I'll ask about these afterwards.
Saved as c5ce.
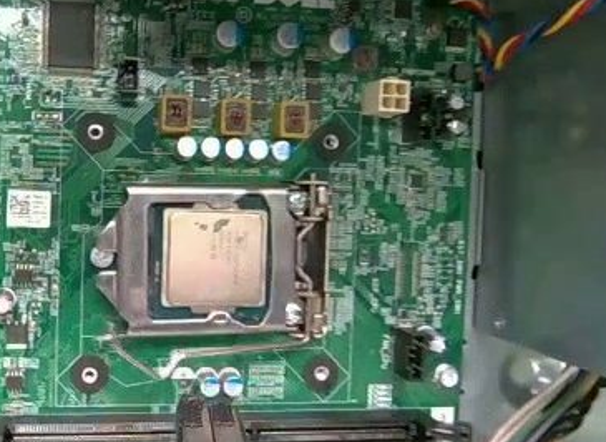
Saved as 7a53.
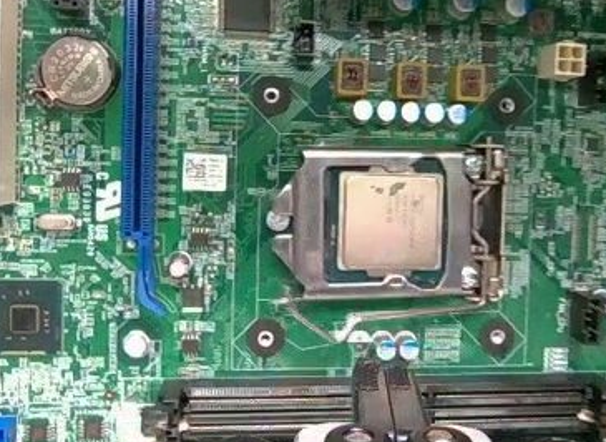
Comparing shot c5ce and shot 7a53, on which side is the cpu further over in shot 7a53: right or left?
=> right
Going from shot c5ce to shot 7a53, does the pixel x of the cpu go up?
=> yes
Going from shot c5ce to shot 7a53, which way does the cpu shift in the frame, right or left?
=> right
